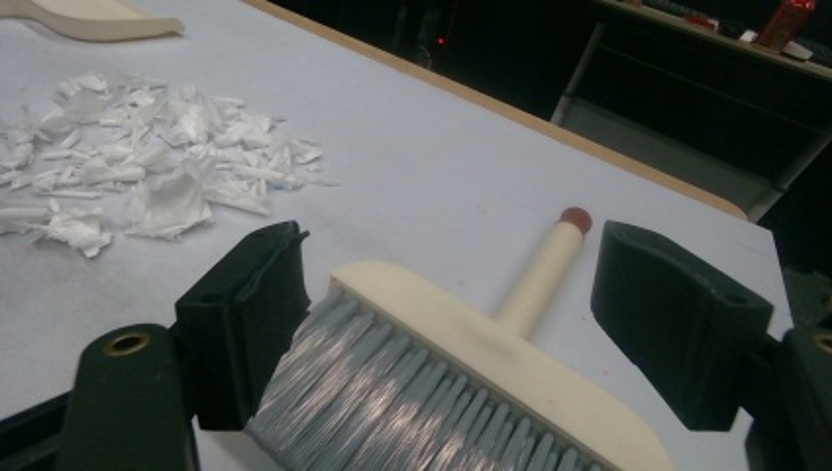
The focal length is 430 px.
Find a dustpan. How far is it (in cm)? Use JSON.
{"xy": [91, 22], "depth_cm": 35.9}
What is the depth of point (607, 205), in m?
0.361
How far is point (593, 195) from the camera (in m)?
0.367
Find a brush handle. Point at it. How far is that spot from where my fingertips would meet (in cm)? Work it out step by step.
Where the fingertips would meet: at (448, 268), depth ≈ 11.2 cm
Brush handle: at (526, 303), depth ≈ 24.1 cm
Ahead = object depth − fingertip depth = 24.1 − 11.2 = 12.9 cm
Right of the fingertips ≈ 5.5 cm
Down from the fingertips ≈ 2.9 cm
Distance = √(ahead² + right² + down²) = √(12.9² + 5.5² + 2.9²) = 14.3 cm
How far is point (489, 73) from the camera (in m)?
1.807
